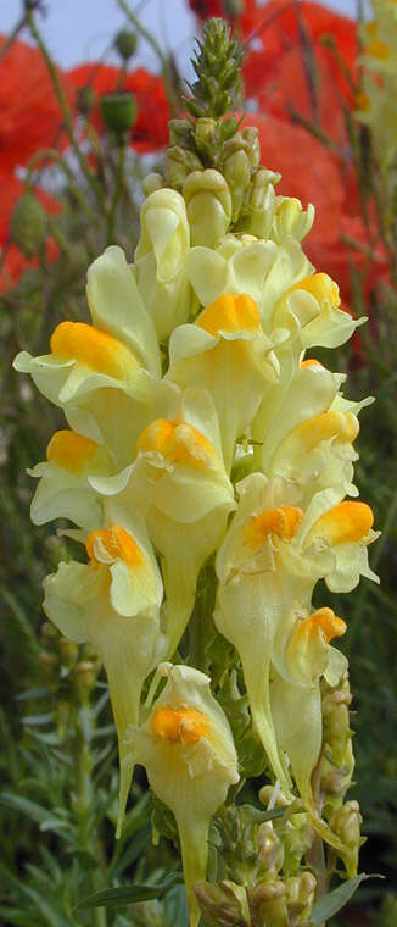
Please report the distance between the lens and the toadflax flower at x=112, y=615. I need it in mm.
180 mm
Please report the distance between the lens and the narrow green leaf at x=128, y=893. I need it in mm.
181 mm
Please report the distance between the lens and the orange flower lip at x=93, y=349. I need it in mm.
186 mm
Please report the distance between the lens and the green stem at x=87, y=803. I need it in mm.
245 mm
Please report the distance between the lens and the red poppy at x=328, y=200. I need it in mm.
379 mm
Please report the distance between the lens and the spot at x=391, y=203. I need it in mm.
347 mm
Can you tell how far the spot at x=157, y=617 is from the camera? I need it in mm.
180 mm
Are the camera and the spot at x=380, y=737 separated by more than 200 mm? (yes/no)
yes
